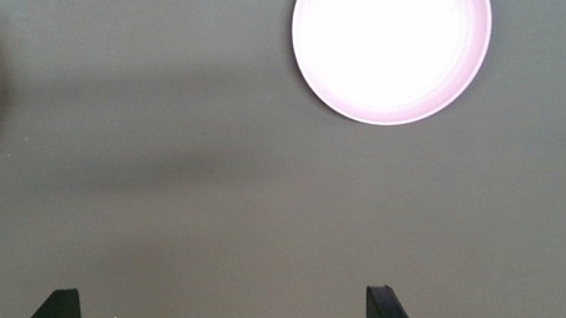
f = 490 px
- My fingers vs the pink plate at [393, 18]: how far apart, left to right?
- 15.5cm to the right
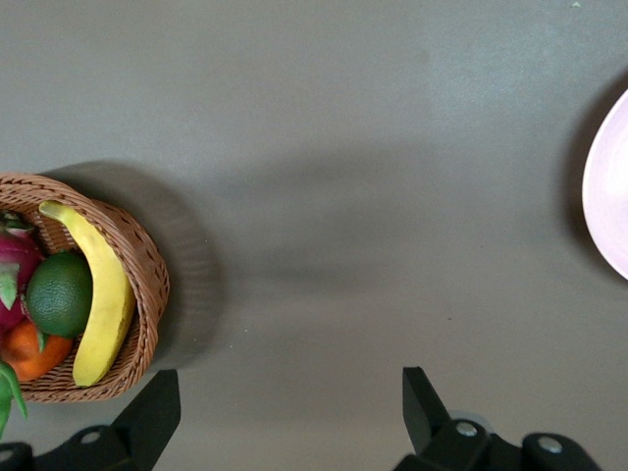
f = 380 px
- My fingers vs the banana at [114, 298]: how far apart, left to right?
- 18.3cm to the left
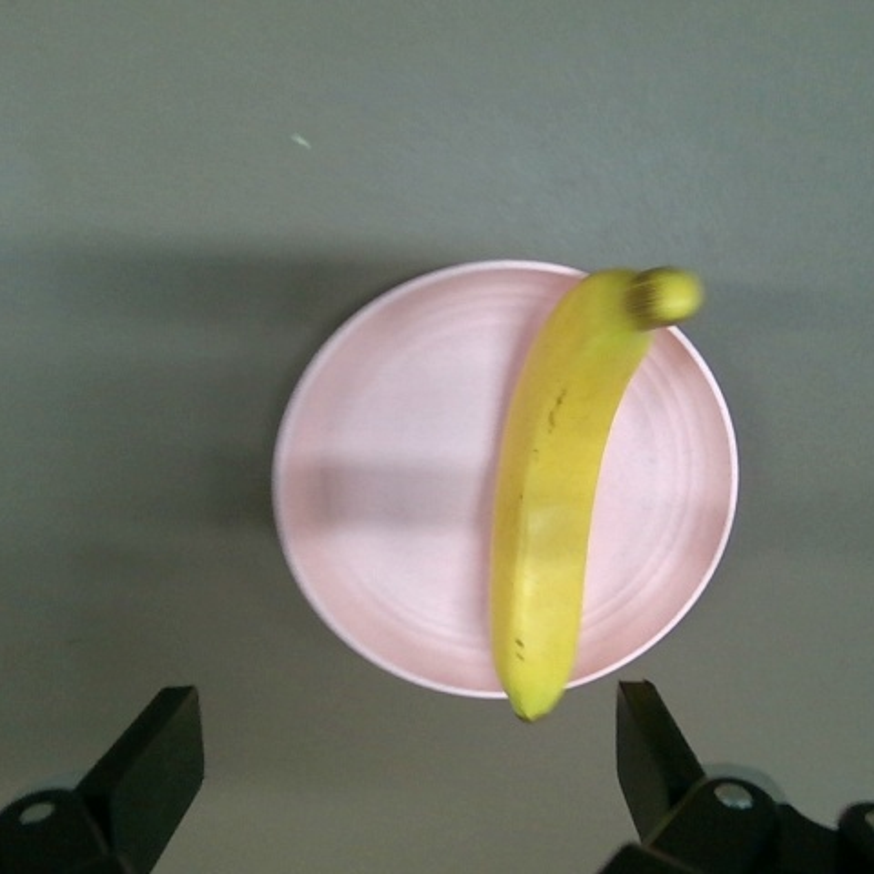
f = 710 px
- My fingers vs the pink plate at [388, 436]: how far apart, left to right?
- 1.7cm to the left
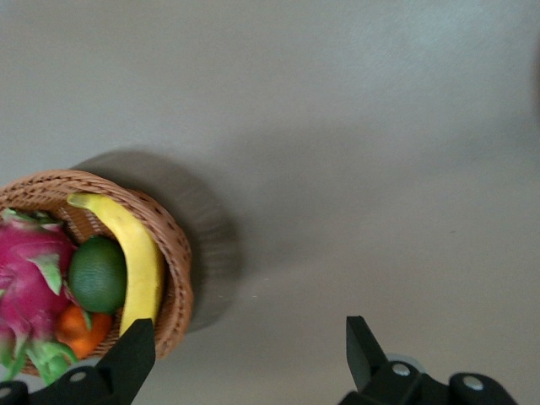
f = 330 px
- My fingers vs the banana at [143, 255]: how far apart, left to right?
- 12.3cm to the left
